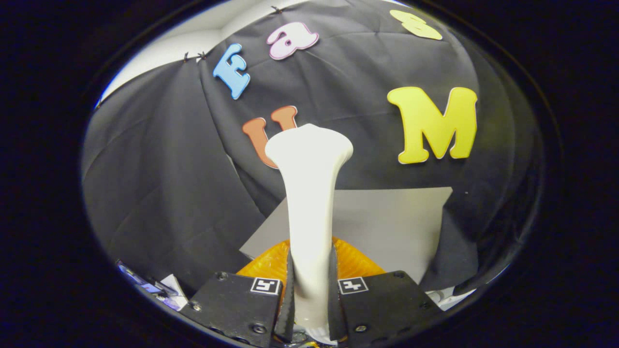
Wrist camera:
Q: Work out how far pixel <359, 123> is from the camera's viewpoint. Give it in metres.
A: 0.49 metres.
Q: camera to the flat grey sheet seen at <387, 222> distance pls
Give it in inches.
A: 11 inches.
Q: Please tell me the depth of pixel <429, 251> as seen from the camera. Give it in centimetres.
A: 18 centimetres.
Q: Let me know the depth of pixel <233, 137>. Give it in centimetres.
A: 65 centimetres.
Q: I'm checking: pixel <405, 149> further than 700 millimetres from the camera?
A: No.
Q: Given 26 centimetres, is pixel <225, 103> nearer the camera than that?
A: No.
